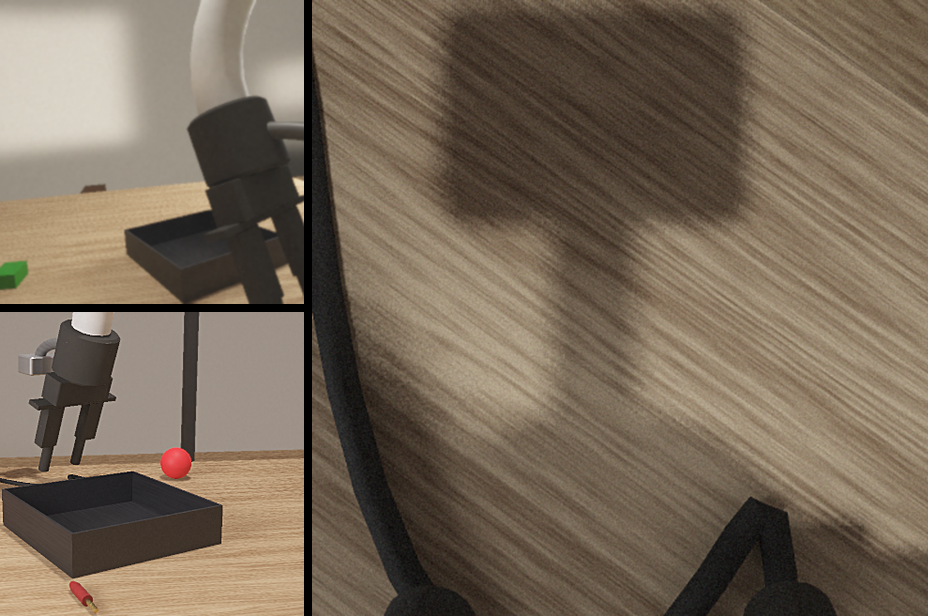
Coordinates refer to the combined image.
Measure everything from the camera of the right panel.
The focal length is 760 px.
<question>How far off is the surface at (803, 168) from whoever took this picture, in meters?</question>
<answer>0.144 m</answer>
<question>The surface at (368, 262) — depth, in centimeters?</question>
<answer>14.0 cm</answer>
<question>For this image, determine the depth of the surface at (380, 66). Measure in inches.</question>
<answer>5.6 in</answer>
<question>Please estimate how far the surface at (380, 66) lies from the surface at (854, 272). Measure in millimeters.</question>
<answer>97 mm</answer>
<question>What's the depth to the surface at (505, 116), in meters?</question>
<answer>0.143 m</answer>
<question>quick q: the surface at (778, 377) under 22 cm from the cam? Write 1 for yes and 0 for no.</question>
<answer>1</answer>
